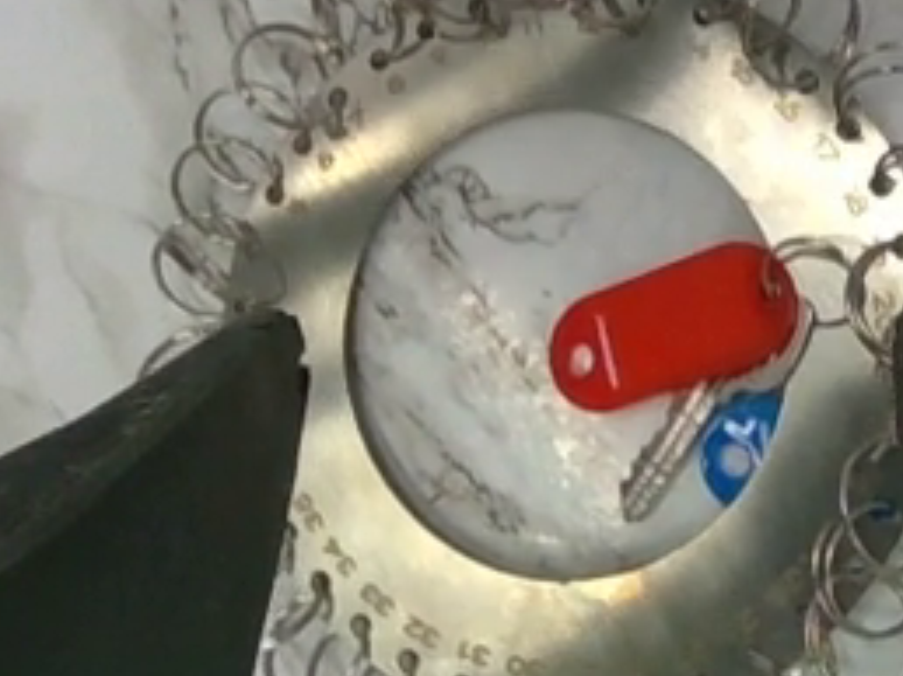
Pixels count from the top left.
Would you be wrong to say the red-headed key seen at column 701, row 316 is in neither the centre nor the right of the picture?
yes
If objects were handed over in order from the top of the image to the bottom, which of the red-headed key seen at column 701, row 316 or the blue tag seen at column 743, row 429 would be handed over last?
the blue tag
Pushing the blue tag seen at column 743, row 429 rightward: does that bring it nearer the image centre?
no
